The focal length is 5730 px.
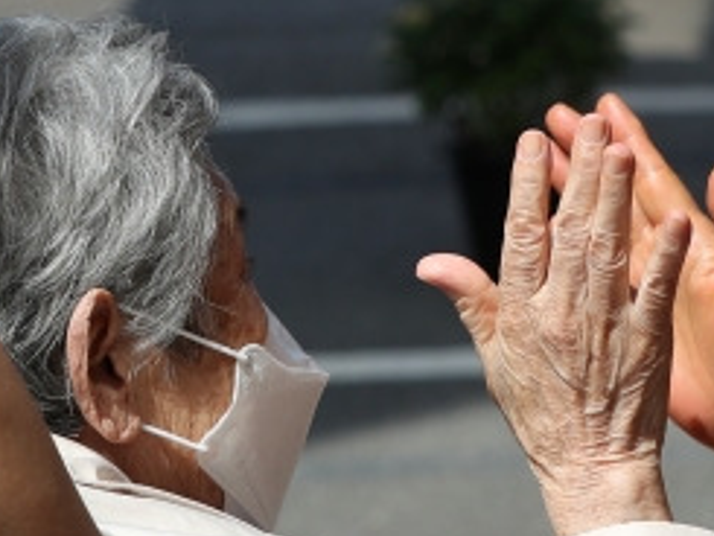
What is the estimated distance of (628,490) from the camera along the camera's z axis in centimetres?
454

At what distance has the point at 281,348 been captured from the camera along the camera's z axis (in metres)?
4.83

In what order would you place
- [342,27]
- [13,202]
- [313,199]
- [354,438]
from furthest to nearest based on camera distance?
[342,27] → [313,199] → [354,438] → [13,202]

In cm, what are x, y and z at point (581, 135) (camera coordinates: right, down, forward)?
(17, -10, 446)

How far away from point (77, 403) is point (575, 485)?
0.41 metres

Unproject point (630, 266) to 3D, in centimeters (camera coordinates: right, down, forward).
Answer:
(22, 0, 469)

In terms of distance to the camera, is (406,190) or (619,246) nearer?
(619,246)

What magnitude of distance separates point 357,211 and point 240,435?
9.06 m

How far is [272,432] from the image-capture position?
15.6 ft

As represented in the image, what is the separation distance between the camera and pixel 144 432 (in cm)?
458

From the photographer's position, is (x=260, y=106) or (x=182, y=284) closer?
(x=182, y=284)

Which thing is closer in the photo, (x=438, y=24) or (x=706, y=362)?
(x=706, y=362)

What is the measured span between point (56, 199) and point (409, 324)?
26.0ft

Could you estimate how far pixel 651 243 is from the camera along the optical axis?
14.9 ft

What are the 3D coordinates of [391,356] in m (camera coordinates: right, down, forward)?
(0.07, 0.19, 12.01)

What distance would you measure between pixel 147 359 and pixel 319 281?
329 inches

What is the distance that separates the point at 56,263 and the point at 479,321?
0.38m

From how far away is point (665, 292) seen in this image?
4478 millimetres

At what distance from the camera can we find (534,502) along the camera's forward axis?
409 inches

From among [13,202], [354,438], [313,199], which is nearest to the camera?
[13,202]

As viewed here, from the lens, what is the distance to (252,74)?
1576 cm

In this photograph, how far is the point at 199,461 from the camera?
465cm

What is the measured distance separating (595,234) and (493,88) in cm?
809
